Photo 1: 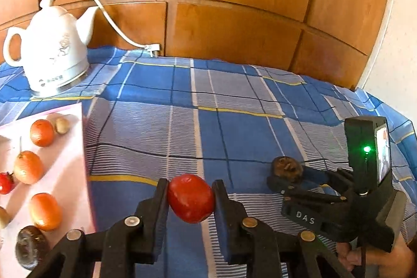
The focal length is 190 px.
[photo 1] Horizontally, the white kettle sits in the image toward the left.
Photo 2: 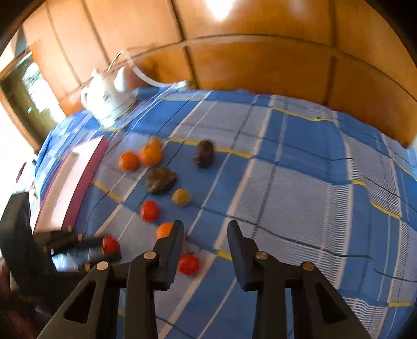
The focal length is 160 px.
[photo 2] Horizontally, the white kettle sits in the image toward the left.
